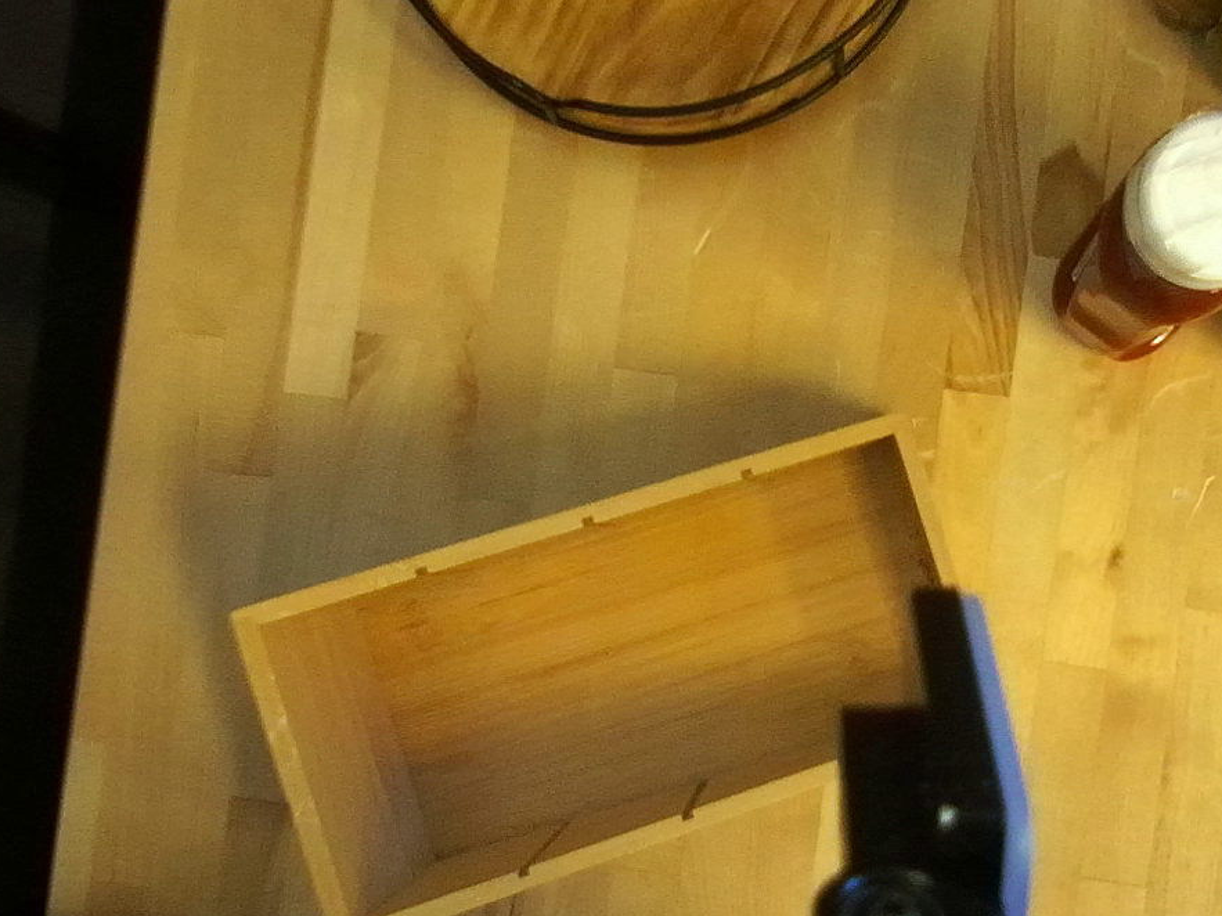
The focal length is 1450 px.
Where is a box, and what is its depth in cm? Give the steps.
Position in the image: (545, 692)
Edges: (283, 783), (942, 572)
Span in the image = √((942 - 283)² + (783 - 572)²) = 692 px
Actual span ≈ 27.1 cm
Depth = focal length · actual span / span in the image = 1450 · 27.1 / 692 = 56.8 cm
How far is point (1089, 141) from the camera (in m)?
0.615
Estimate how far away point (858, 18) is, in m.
0.596
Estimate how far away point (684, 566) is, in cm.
61.3
